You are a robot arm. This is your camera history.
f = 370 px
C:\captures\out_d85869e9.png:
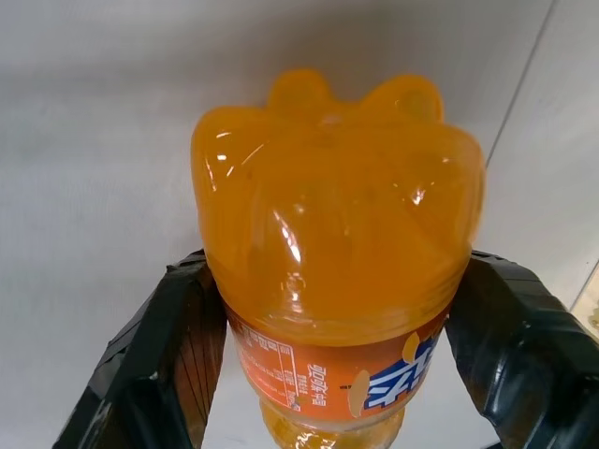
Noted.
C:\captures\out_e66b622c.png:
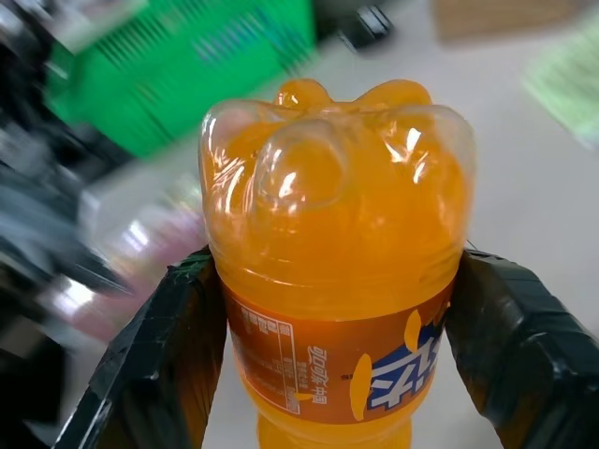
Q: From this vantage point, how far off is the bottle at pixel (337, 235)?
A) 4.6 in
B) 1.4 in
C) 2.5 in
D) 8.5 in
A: C
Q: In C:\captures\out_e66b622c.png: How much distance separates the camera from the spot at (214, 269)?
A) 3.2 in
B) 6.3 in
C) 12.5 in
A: A
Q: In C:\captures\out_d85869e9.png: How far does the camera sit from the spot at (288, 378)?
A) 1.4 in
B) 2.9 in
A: B
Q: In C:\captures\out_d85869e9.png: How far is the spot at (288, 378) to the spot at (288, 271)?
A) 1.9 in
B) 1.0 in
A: B
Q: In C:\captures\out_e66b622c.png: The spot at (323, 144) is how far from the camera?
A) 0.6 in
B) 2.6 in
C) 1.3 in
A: B
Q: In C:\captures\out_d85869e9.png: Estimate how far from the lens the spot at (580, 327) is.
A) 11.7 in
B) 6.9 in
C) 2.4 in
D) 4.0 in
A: C
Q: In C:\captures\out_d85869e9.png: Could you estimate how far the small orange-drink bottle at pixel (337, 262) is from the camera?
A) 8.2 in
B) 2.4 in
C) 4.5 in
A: B
